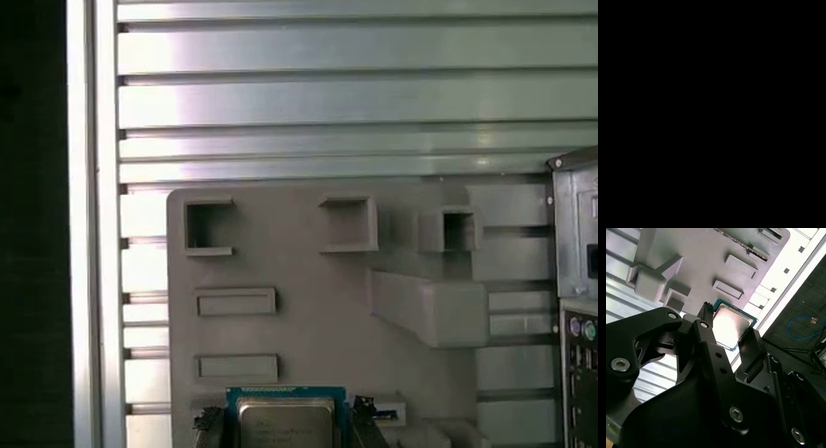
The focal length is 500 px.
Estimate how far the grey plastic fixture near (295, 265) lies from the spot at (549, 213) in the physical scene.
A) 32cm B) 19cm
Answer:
B)
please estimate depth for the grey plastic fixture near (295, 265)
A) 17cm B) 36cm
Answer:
B)
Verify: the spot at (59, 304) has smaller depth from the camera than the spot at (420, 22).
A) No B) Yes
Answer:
A)
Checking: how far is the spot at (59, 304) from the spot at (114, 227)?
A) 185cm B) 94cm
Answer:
B)
